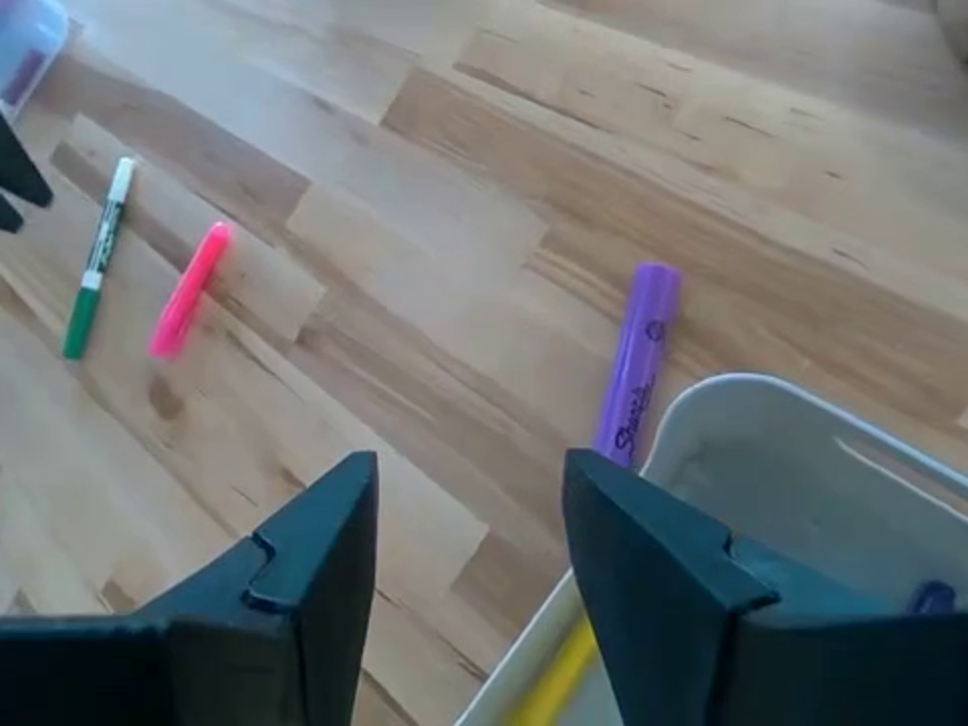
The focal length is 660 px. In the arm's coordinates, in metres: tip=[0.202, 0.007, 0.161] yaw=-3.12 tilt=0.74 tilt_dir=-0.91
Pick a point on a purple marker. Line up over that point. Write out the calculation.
Purple marker: at (656, 283)
Going straight down, the gripper lands at: (656, 494)
Offset right in the image ≈ 0.008 m
Offset up in the image ≈ 0.083 m
Image right, in the arm's axes = (cos(yaw), sin(yaw)) = (cos(-3.12), sin(-3.12)) = (-1.000, -0.022)
Image up, in the arm's axes = (-sin(yaw), cos(yaw)) = (0.022, -1.000)
Move = offset right × image right + offset up × image up = 0.008 × (-1.000, -0.022) + 0.083 × (0.022, -1.000) = (-0.006, -0.083) m
New position = tip + move = (0.202, 0.007) + (-0.006, -0.083) = (0.196, -0.076) m
Length of the move = √((-0.006)² + (-0.083)²) = 0.083 m
Lined up before moving (within 0.02 m)? 0.083 ≥ 0.02, so no
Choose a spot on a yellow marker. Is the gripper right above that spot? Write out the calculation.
Yellow marker: at (549, 696)
Going straight down, the gripper lands at: (656, 494)
Offset right in the image ≈ -0.045 m
Offset up in the image ≈ -0.079 m
Image right, in the arm's axes = (cos(yaw), sin(yaw)) = (cos(-3.12), sin(-3.12)) = (-1.000, -0.022)
Image up, in the arm's axes = (-sin(yaw), cos(yaw)) = (0.022, -1.000)
Move = offset right × image right + offset up × image up = -0.045 × (-1.000, -0.022) + (-0.079) × (0.022, -1.000) = (0.043, 0.080) m
New position = tip + move = (0.202, 0.007) + (0.043, 0.080) = (0.245, 0.087) m
Length of the move = √(0.043² + 0.080²) = 0.091 m
Lined up (within 0.02 m)? 0.091 ≥ 0.02, so no
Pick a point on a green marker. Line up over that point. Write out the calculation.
Green marker: at (105, 240)
Going straight down, the gripper lands at: (656, 494)
Offset right in the image ≈ -0.326 m
Offset up in the image ≈ 0.164 m
Image right, in the arm's axes = (cos(yaw), sin(yaw)) = (cos(-3.12), sin(-3.12)) = (-1.000, -0.022)
Image up, in the arm's axes = (-sin(yaw), cos(yaw)) = (0.022, -1.000)
Move = offset right × image right + offset up × image up = -0.326 × (-1.000, -0.022) + 0.164 × (0.022, -1.000) = (0.330, -0.157) m
New position = tip + move = (0.202, 0.007) + (0.330, -0.157) = (0.532, -0.150) m
Length of the move = √(0.330² + (-0.157)²) = 0.365 m
Lined up before moving (within 0.02 m)? 0.365 ≥ 0.02, so no
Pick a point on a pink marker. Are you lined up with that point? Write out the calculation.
Pink marker: at (176, 315)
Going straight down, the gripper lands at: (656, 494)
Offset right in the image ≈ -0.255 m
Offset up in the image ≈ 0.105 m
Image right, in the arm's axes = (cos(yaw), sin(yaw)) = (cos(-3.12), sin(-3.12)) = (-1.000, -0.022)
Image up, in the arm's axes = (-sin(yaw), cos(yaw)) = (0.022, -1.000)
Move = offset right × image right + offset up × image up = -0.255 × (-1.000, -0.022) + 0.105 × (0.022, -1.000) = (0.257, -0.099) m
New position = tip + move = (0.202, 0.007) + (0.257, -0.099) = (0.459, -0.092) m
Length of the move = √(0.257² + (-0.099)²) = 0.275 m
Lined up (within 0.02 m)? 0.275 ≥ 0.02, so no
